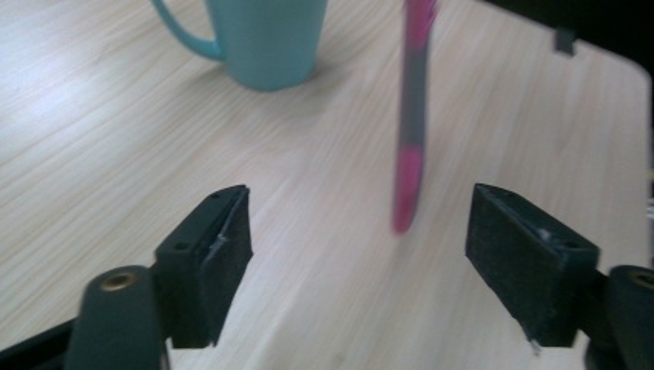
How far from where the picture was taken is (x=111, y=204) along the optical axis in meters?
0.19

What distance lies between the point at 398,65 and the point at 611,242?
20.5 cm

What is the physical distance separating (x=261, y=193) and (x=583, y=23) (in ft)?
1.36

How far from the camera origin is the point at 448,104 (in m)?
0.28

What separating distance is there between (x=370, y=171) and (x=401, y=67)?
0.394ft

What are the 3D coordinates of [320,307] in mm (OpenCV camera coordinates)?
(-4, 65, 177)

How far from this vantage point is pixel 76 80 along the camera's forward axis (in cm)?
23.6

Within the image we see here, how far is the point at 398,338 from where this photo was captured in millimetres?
173

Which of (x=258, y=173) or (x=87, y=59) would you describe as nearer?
(x=258, y=173)

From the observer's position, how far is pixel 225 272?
8.5cm

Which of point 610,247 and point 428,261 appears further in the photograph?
point 610,247

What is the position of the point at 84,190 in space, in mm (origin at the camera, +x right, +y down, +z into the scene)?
(-142, 3, 194)

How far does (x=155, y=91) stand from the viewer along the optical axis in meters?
0.24

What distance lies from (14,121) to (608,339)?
0.989 feet

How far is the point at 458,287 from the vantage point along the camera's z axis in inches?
7.57

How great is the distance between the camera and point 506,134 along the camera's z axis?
0.26 meters

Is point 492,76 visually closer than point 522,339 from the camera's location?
No

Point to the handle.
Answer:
[409,131]
